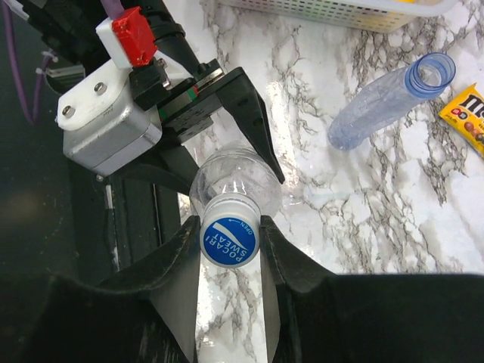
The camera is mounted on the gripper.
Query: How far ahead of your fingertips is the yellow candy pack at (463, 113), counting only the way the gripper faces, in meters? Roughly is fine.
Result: 0.26 meters
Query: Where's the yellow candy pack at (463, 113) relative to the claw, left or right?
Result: right
